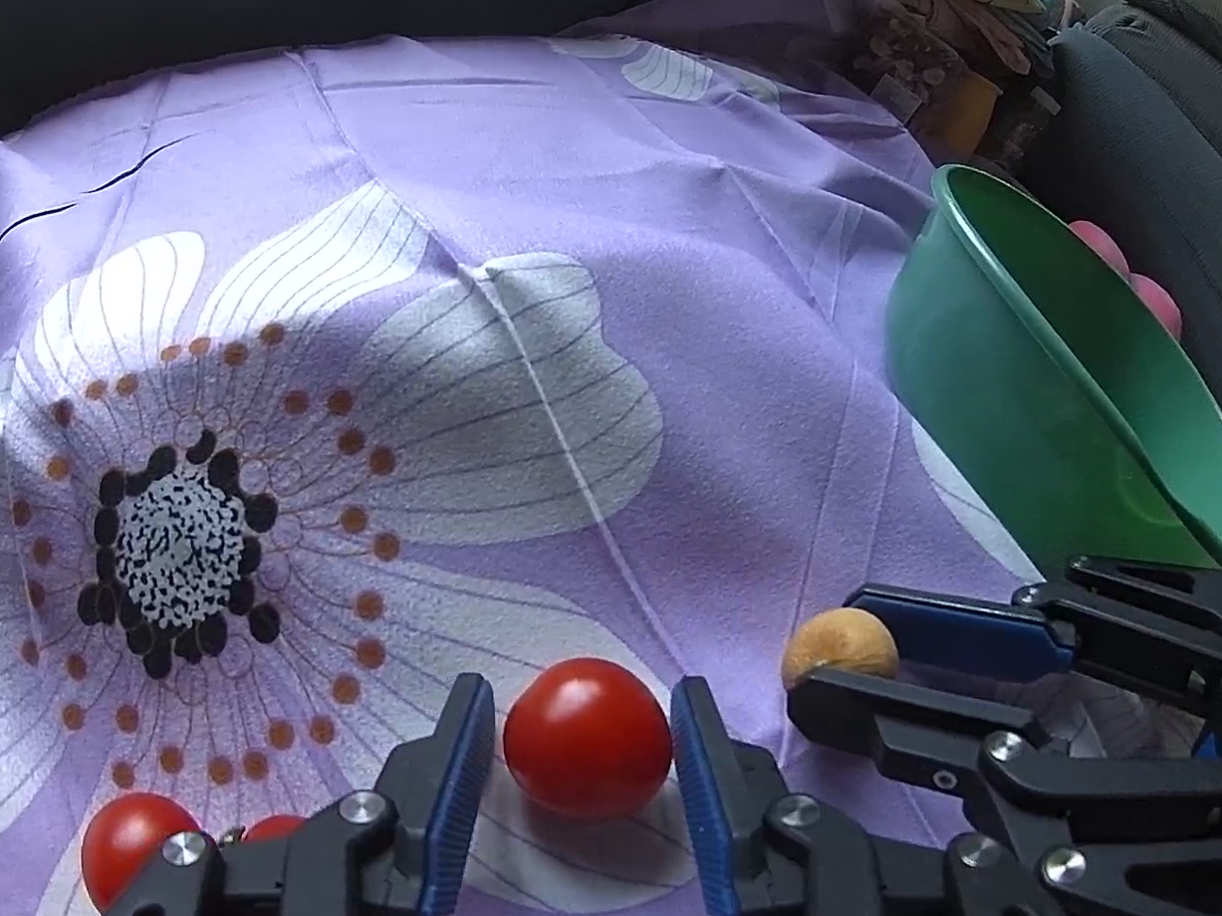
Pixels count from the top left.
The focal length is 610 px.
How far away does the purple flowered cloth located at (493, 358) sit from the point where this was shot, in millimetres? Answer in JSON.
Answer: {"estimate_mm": 137}
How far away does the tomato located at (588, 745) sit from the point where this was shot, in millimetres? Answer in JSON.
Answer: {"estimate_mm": 99}
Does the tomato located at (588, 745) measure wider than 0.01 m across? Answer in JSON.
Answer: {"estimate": true}
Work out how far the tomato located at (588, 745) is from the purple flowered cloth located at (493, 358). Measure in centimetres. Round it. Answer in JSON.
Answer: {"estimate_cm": 9}
